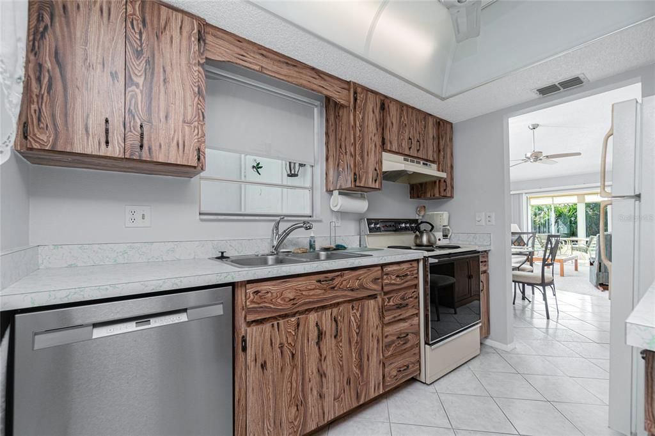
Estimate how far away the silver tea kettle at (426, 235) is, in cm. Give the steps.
Endpoints: (425, 220), (425, 247)
Actual size ≈ 25.4 cm
Size in the image = 247 - 220 = 27 px
Focal length ≈ 290 px
Distance from the camera = focal length * actual size / size in the image = 290 * 25.4 / 27 = 272.8 cm
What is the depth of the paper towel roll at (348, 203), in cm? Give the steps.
Endpoints: (329, 200), (368, 204)
Actual size ≈ 32.8 cm
Size in the image = sqrt((368 - 329)^2 + (204 - 200)^2) = 39 px
Distance from the camera = focal length * actual size / size in the image = 290 * 32.8 / 39 = 243.9 cm
